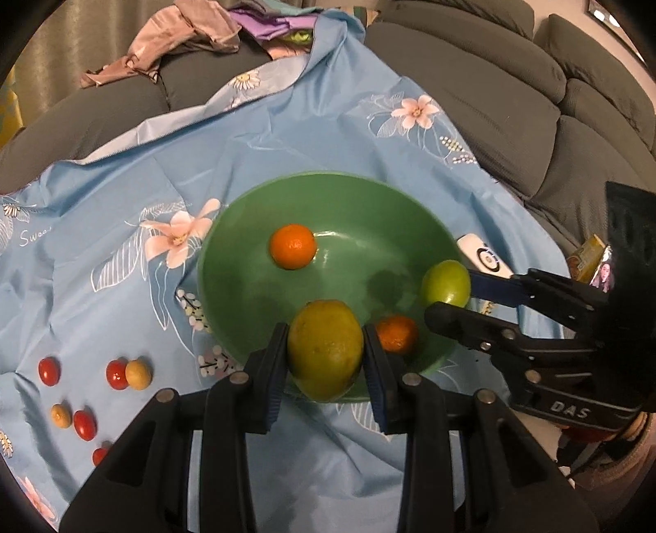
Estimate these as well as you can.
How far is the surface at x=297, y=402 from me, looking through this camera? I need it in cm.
16.0
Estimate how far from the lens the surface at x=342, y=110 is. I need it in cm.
51.4
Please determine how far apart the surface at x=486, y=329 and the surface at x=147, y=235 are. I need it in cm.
30.1
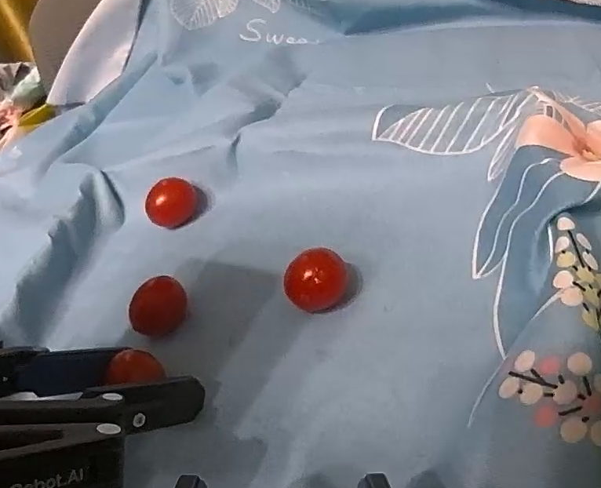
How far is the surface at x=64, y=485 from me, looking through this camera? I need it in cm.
9.6
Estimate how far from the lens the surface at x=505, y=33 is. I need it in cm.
40.3
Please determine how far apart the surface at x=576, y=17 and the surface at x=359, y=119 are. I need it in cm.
33.5
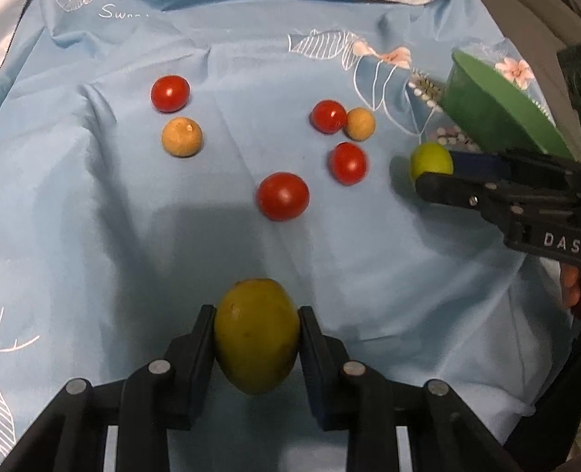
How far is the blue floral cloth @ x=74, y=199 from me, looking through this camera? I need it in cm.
11.5
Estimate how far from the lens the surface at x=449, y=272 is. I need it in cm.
16.3
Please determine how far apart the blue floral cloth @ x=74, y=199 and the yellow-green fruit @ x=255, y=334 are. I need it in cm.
11.5
